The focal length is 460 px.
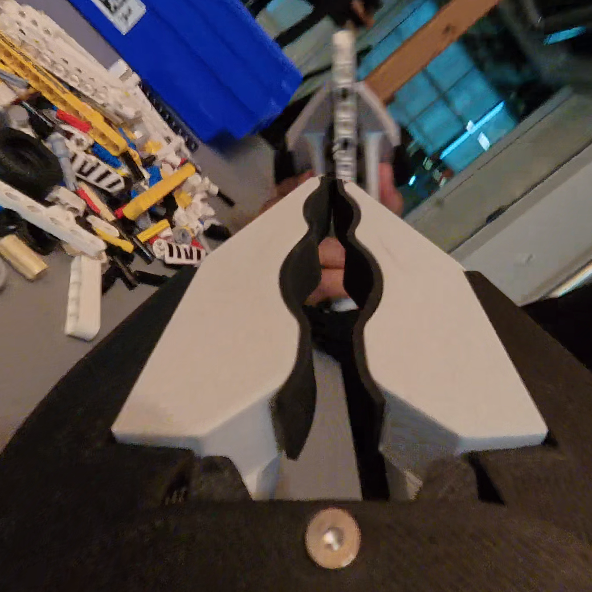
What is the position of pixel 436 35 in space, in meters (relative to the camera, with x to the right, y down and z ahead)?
(0.847, -1.589, 2.478)

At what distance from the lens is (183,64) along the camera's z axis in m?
0.380

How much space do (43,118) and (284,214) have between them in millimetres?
166

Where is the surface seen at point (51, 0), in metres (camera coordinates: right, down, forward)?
(-0.190, -0.235, 0.346)

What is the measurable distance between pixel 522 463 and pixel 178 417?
0.048m

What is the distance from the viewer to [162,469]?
67 millimetres

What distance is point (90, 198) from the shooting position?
220 mm

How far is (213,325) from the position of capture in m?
0.086

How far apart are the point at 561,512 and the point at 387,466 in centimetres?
24.2

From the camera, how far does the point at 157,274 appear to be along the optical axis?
223 millimetres

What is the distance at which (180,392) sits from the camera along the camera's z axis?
0.247 feet

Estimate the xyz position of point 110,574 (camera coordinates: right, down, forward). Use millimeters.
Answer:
(-18, 27, 55)

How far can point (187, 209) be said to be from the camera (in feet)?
0.975

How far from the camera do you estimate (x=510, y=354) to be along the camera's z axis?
0.076 meters

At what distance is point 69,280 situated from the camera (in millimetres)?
186
